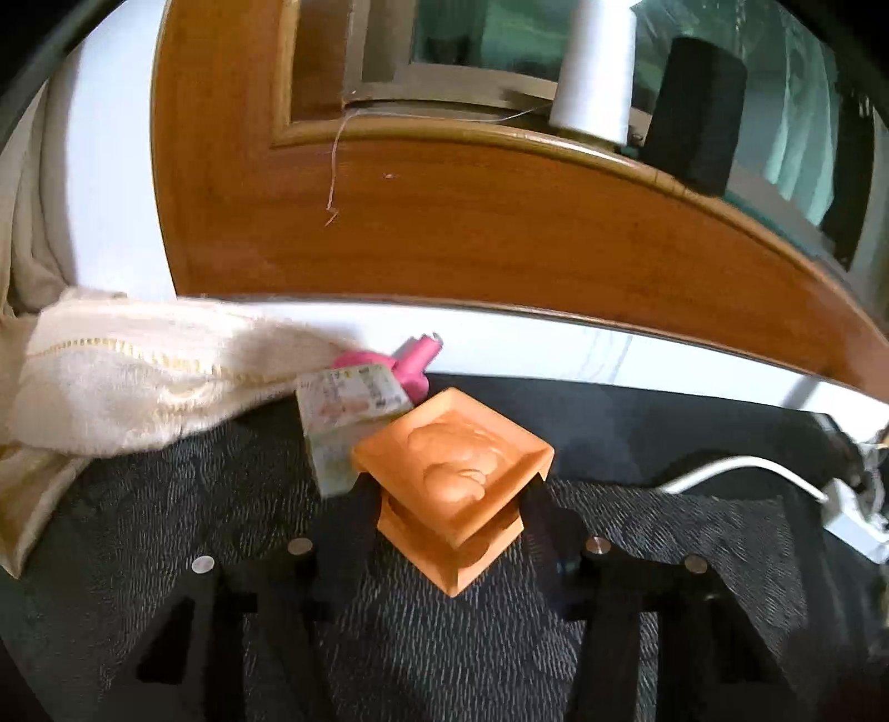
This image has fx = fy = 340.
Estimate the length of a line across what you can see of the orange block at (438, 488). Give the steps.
Real span ≈ 6.5 cm
Edges: (389, 540), (505, 418)
Span in the image = √((505 − 389)² + (540 − 418)²) = 168 px
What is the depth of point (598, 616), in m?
0.052
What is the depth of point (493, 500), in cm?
10.4
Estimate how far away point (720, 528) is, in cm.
15.4
